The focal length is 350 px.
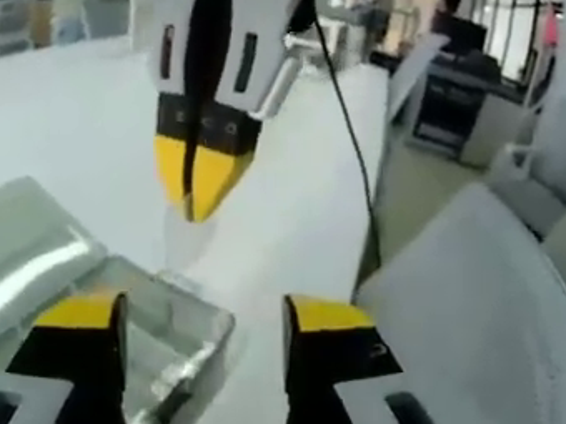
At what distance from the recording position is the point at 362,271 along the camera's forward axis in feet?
1.328

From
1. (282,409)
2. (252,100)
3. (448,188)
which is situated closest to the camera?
(252,100)

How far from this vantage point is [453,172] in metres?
2.797

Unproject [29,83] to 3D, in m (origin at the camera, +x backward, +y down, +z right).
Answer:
(-0.658, -0.299, -0.614)

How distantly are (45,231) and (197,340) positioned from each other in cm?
16.3

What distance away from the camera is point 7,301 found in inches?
7.82

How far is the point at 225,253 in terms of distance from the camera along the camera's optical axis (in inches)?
14.62

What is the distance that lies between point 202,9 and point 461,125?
3.251m

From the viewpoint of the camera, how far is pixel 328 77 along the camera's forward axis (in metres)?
1.168

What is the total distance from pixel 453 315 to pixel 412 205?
205.9 cm

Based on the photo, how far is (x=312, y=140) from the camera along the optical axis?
67.4cm

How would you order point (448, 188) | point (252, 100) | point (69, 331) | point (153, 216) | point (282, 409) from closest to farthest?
1. point (69, 331)
2. point (252, 100)
3. point (282, 409)
4. point (153, 216)
5. point (448, 188)

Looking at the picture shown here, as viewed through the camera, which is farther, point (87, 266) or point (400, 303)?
point (400, 303)

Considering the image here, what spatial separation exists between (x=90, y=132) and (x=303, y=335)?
0.566m

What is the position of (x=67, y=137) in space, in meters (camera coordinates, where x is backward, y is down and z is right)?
(-0.490, -0.115, -0.349)

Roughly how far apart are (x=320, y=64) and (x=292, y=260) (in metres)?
0.985

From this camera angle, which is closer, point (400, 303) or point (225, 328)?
point (225, 328)

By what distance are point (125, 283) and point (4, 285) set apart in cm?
9.9

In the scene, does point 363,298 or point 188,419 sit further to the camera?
point 363,298

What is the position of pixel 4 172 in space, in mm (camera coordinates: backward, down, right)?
(-373, -40, -377)

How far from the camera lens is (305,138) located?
2.209ft

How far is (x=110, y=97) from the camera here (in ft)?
2.200

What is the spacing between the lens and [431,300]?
266mm
